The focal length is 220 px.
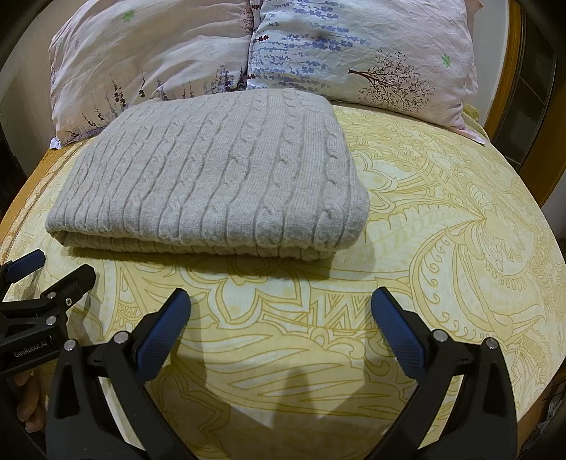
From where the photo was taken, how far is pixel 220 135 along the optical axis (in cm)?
12.3

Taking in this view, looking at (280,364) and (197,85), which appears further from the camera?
(197,85)

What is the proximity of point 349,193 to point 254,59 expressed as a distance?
0.300 m

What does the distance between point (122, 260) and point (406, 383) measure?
184 millimetres

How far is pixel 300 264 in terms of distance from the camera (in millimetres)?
118

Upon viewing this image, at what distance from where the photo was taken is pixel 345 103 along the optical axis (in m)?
0.284

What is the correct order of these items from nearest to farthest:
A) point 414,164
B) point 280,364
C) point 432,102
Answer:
point 280,364 < point 414,164 < point 432,102

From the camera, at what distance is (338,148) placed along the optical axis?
10.8 cm

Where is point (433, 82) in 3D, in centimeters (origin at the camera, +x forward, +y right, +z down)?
(21.3, 23.3, -22.8)

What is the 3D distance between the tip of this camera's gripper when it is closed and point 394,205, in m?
0.099

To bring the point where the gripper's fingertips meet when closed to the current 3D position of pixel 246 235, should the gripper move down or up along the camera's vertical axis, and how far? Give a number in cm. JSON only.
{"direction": "up", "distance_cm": 3.5}

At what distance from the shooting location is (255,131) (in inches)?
4.88

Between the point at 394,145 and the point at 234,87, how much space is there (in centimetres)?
25.1

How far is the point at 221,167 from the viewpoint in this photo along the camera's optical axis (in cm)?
10.8

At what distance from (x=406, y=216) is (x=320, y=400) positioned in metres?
0.129

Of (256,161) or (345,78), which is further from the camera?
(345,78)

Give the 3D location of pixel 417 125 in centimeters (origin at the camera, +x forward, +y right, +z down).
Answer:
(26.0, 21.1, -16.3)

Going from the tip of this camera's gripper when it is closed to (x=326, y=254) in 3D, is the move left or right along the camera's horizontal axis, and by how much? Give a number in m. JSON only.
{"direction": "right", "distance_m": 0.022}

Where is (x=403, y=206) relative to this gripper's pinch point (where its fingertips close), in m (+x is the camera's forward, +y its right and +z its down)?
(0.014, 0.089, -0.055)

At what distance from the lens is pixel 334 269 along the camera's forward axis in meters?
0.115

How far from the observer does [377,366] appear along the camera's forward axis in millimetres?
81

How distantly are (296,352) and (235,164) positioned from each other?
98 millimetres

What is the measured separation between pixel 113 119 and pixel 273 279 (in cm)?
43.3

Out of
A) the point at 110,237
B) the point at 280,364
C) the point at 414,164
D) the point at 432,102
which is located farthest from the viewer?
the point at 432,102

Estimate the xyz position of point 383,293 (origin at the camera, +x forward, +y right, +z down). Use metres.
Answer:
(0.090, 0.047, 0.029)

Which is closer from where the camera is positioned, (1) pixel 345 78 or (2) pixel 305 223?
(2) pixel 305 223

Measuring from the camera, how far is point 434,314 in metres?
0.092
